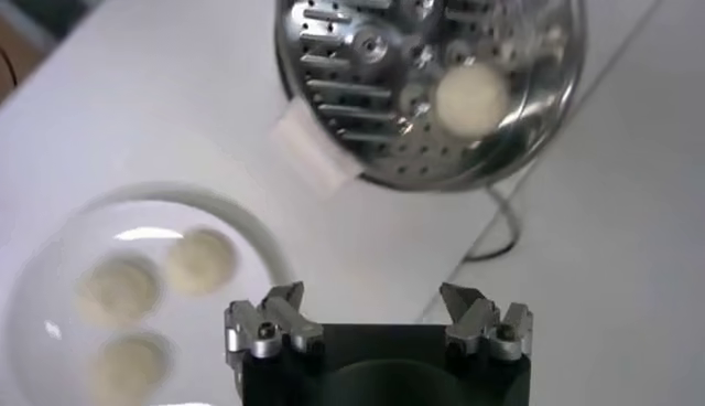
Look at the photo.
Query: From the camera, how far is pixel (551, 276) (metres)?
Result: 0.583 metres
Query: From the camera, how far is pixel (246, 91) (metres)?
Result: 0.479 metres
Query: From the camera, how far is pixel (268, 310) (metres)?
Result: 0.175 metres
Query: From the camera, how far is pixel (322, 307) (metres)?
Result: 0.504 metres
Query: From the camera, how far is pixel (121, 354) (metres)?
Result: 0.450 metres
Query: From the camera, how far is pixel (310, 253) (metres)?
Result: 0.500 metres
